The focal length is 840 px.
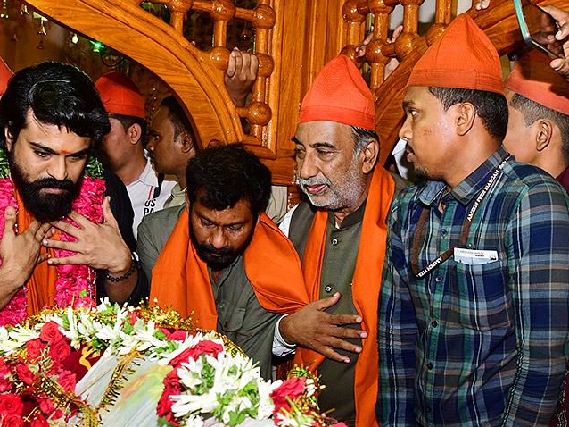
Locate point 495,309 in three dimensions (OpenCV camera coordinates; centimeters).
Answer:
(61, 28, 245)

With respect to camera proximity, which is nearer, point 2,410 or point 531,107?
point 2,410

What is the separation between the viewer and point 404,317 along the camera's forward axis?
2759mm

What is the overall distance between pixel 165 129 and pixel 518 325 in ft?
8.34

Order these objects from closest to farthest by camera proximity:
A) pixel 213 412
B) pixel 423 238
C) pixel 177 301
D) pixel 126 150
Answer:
1. pixel 213 412
2. pixel 423 238
3. pixel 177 301
4. pixel 126 150

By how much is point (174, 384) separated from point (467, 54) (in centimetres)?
163

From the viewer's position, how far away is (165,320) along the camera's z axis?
2.14 metres

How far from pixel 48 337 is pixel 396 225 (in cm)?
122

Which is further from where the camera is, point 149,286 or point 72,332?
point 149,286

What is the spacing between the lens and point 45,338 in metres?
2.18

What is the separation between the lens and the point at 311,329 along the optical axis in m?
3.00

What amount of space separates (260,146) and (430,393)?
56.4 inches

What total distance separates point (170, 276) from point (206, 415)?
1705mm

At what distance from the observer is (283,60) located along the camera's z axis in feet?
12.1

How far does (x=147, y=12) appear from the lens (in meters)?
3.29

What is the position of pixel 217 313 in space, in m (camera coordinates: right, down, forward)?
(-0.26, 0.39, 3.27)

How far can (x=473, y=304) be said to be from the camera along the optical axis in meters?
2.48

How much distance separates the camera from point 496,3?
9.96 ft

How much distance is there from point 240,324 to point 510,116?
1.25 metres

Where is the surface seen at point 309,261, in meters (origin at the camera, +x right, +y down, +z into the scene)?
(0.10, 0.18, 3.24)

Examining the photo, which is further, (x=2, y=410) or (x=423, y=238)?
(x=423, y=238)

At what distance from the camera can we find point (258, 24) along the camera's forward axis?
3.64m

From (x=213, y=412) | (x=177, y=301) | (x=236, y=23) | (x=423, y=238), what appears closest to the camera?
(x=213, y=412)
